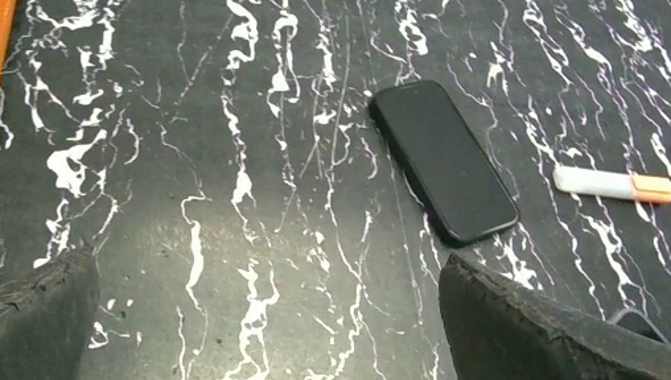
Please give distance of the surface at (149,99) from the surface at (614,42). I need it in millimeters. Approx. 518 millimeters.
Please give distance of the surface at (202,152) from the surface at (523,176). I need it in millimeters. Approx. 282 millimeters.
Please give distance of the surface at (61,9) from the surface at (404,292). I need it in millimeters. Approx. 356 millimeters.
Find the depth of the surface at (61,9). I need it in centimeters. Approx. 44.9 centimeters.
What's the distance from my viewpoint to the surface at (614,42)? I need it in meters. Approx. 0.667 meters.
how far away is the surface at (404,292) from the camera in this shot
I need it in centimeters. Approx. 42.6 centimeters.
